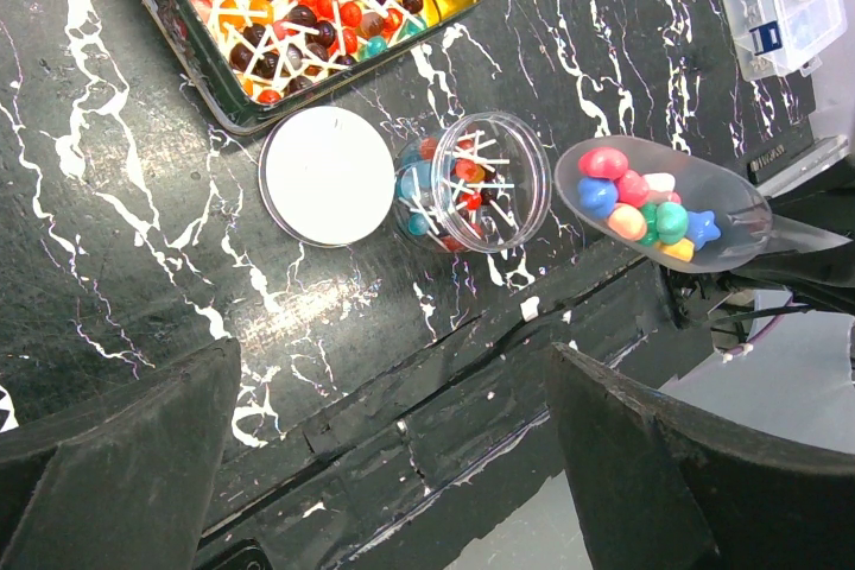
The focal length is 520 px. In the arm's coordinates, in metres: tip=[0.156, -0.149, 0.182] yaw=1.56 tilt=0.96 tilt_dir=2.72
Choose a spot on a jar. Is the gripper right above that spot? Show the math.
Jar: pixel (475, 202)
Going straight down, the gripper lands at: (247, 313)
Error right in the image: about 0.147 m
Error up in the image: about 0.072 m
Image right, in the arm's axes = (cos(yaw), sin(yaw)) = (cos(1.56), sin(1.56)) = (0.011, 1.000)
Image up, in the arm's axes = (-sin(yaw), cos(yaw)) = (-1.000, 0.011)
Move = error right * image right + error up * image up = 0.147 * (0.011, 1.000) + 0.072 * (-1.000, 0.011) = (-0.070, 0.148) m
Target = tip + move = (0.156, -0.149) + (-0.070, 0.148) = (0.086, -0.001) m
Length of the move = sqrt((-0.070)^2 + 0.148^2) = 0.164 m
Lined up (within 0.02 m)? 0.164 >= 0.02, so no
